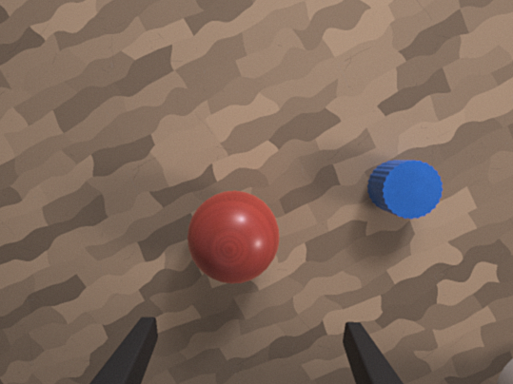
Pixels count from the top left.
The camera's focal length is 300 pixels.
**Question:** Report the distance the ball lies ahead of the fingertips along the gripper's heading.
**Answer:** 2.8 inches

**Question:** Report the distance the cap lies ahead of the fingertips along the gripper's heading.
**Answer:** 4.4 inches

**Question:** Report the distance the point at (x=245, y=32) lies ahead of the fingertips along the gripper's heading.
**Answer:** 6.9 inches

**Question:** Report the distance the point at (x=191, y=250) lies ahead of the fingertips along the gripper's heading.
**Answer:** 3.2 inches

